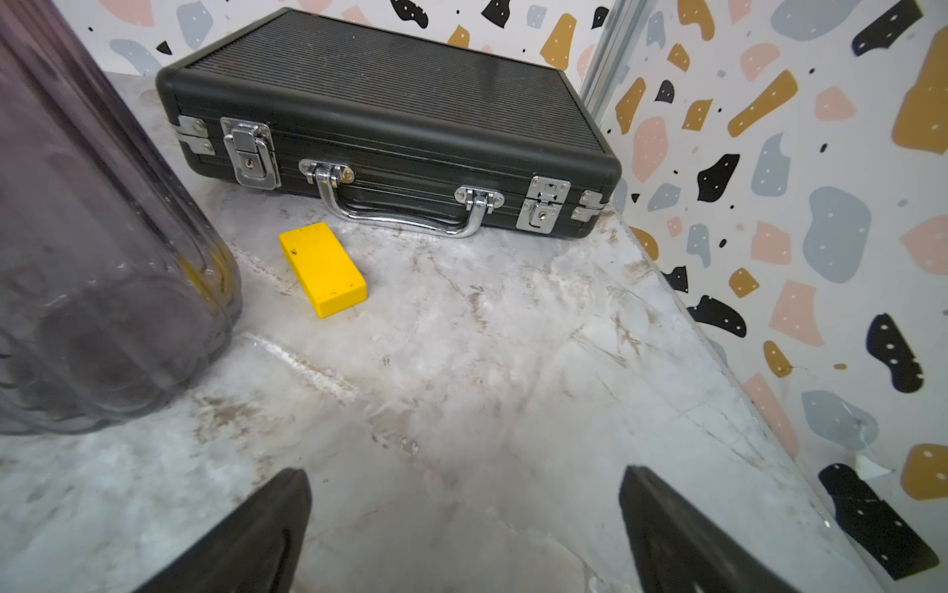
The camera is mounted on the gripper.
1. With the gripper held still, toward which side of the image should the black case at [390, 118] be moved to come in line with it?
right
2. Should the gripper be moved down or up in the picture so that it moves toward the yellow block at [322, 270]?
up
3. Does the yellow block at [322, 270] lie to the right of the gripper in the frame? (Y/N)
N
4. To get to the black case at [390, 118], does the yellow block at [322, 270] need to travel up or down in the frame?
up
